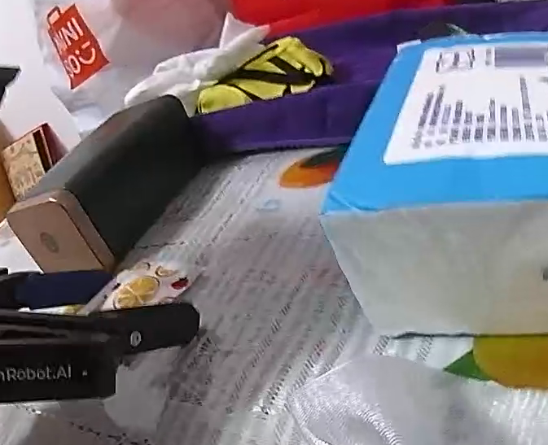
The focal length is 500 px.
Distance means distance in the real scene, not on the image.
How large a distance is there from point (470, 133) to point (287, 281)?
0.104 m

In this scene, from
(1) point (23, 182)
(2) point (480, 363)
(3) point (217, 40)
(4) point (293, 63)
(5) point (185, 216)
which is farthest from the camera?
(1) point (23, 182)

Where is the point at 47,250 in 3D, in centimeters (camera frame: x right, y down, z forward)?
(-15.2, 0.8, 31.2)

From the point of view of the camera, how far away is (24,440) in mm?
213

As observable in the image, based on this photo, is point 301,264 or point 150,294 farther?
point 150,294

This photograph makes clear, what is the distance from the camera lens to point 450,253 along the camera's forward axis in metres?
0.136

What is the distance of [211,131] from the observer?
355mm

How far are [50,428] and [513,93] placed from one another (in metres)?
0.241

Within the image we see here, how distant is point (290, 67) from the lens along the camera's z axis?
409 millimetres

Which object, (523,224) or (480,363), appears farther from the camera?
(480,363)

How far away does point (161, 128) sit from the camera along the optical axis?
33.5 centimetres

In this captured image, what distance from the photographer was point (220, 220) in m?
0.292

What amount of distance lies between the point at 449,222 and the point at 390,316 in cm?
4.4

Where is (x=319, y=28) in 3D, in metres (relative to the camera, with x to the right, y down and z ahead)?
(0.033, -0.201, 0.491)

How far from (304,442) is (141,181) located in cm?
22.3

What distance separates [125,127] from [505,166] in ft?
0.841

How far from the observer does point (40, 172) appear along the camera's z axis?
3.117 feet

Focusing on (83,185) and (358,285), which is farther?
(83,185)

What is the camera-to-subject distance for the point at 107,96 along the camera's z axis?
584 millimetres

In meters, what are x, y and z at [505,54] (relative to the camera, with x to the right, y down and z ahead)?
(0.094, -0.080, 0.199)

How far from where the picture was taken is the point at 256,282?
0.227m

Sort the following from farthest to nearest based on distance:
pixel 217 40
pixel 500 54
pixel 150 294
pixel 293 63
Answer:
pixel 217 40, pixel 293 63, pixel 150 294, pixel 500 54

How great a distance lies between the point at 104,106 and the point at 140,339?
0.493m
